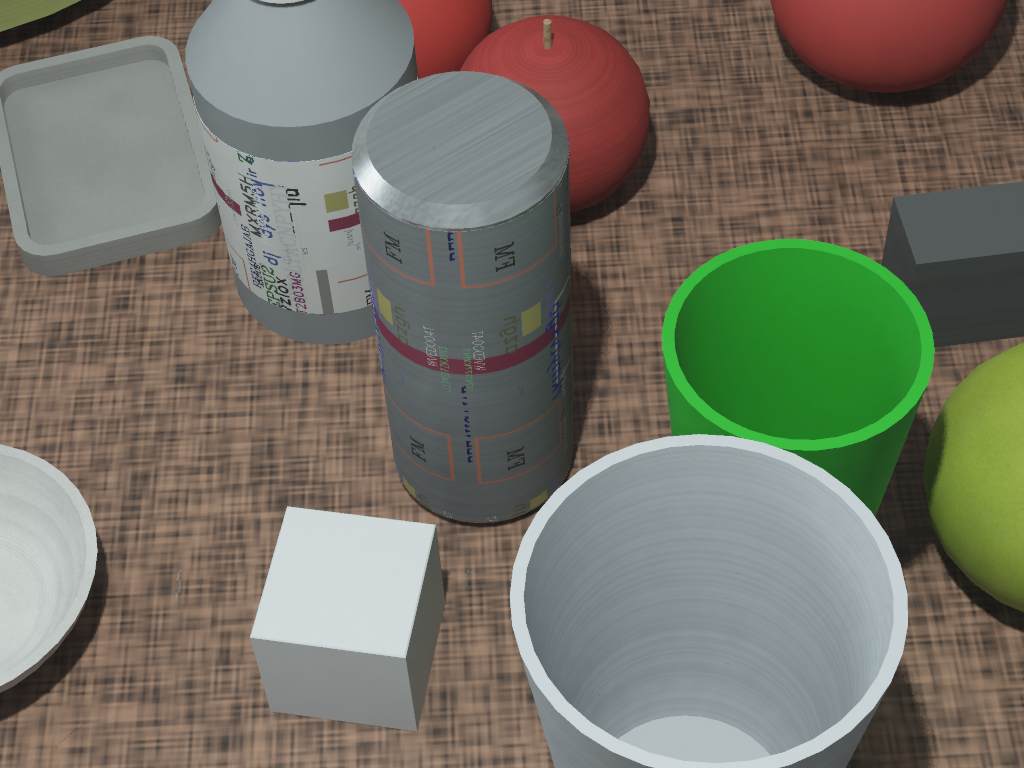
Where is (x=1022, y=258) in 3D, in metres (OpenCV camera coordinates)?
(0.149, -0.037, 0.565)

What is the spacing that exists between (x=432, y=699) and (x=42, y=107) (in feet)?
0.880

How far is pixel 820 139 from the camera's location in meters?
0.649

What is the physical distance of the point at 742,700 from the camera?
0.504 meters

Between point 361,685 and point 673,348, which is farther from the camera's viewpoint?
point 361,685

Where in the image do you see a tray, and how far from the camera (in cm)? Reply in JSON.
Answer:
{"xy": [103, 156], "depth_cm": 65.1}

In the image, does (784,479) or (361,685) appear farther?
(361,685)

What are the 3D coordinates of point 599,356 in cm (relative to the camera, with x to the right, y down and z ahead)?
(2.7, -0.8, 59.6)

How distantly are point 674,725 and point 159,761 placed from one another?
13.8 cm

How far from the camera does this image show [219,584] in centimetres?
55.1

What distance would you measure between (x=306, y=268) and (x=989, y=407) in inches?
7.96

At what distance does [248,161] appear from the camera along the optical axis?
1.780ft

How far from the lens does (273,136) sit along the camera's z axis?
0.531 meters

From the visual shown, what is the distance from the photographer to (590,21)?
68.8cm

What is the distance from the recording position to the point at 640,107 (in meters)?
0.603

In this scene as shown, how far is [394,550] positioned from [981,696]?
6.41 inches

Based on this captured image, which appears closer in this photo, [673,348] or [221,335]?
[673,348]

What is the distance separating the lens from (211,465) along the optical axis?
576 millimetres

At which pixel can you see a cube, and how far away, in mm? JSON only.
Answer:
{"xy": [350, 618], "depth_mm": 496}
